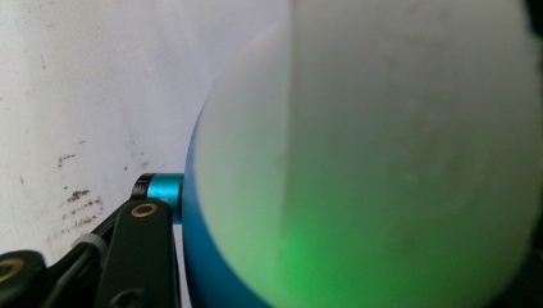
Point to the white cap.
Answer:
(396,154)

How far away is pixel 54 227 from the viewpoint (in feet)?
0.678

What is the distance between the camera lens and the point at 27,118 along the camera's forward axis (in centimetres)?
23.2

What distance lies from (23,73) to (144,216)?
0.868ft

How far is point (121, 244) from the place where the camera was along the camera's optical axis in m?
0.064

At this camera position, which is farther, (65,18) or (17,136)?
(65,18)

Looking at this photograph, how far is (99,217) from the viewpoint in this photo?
0.686ft

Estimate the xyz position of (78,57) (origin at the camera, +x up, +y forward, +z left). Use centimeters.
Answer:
(8.8, 25.0, 17.5)

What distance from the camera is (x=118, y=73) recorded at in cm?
24.5

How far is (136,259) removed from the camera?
0.197 feet

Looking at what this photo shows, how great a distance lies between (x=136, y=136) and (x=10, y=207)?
0.344ft

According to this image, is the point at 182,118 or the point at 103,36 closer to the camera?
the point at 182,118

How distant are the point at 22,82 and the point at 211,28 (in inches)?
6.79

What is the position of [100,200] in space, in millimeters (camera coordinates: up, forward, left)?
(-36, 213, 132)

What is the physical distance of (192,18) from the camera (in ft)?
0.863

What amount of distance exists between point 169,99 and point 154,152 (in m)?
0.048

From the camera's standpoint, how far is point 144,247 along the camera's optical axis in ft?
0.212

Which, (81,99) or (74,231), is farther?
(81,99)
